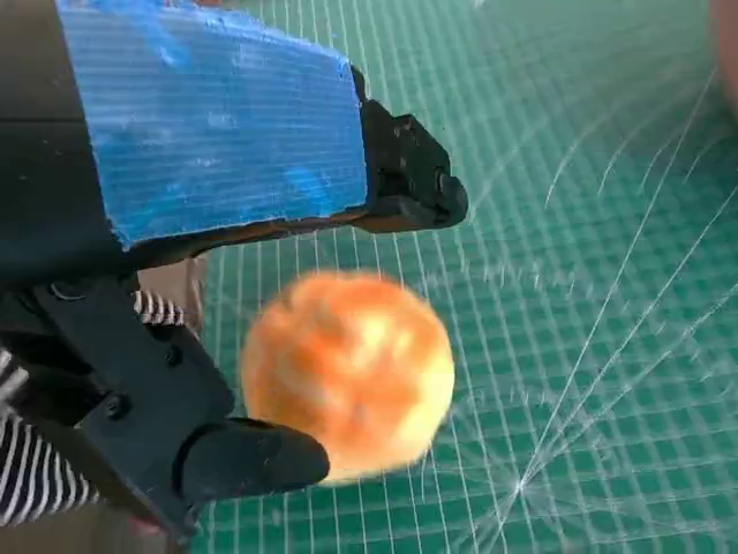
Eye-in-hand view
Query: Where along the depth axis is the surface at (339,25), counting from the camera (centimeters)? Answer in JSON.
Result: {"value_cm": 30.3}
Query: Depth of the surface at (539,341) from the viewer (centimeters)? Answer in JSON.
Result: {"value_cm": 18.1}
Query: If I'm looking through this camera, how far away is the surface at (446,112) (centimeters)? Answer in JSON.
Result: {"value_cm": 24.7}
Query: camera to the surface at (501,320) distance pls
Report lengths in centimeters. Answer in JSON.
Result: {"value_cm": 18.7}
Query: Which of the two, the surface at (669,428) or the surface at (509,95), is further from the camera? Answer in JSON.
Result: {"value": "surface at (509,95)"}
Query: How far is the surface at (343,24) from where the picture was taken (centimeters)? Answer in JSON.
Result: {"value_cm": 30.4}
